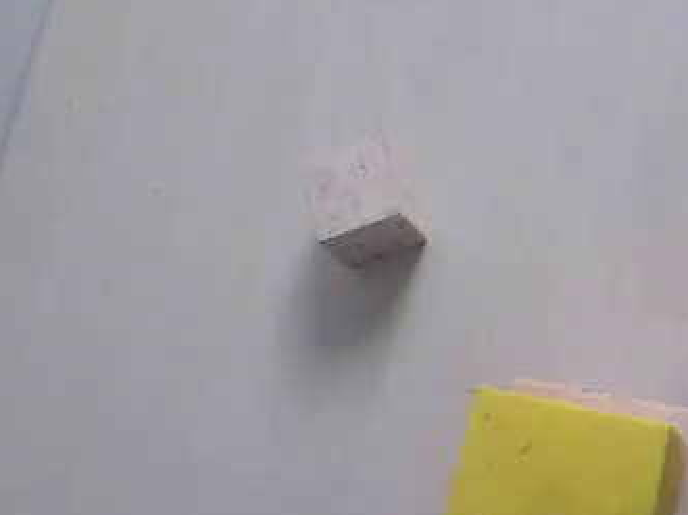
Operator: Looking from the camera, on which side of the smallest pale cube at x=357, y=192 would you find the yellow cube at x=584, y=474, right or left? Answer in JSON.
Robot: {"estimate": "right"}
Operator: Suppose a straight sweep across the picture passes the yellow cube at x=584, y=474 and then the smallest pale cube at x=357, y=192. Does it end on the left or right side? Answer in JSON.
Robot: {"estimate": "left"}
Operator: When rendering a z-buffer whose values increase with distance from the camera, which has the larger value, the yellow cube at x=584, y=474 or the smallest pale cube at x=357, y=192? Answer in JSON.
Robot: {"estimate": "the smallest pale cube"}
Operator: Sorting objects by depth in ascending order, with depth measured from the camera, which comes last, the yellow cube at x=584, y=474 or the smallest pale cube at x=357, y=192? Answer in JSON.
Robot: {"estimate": "the smallest pale cube"}
